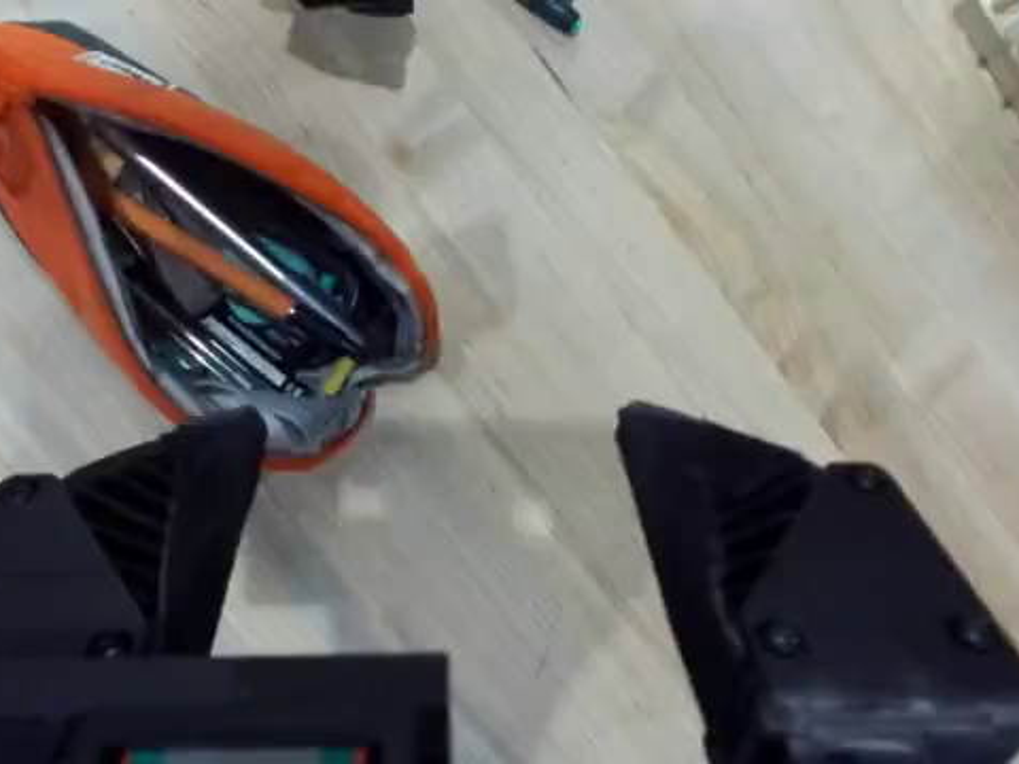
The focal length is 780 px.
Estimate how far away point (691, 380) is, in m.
0.381
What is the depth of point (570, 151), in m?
0.377
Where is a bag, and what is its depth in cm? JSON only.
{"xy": [3, 128], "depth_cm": 28.0}
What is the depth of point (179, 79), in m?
0.360
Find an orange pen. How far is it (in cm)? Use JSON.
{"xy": [190, 249], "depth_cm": 31.8}
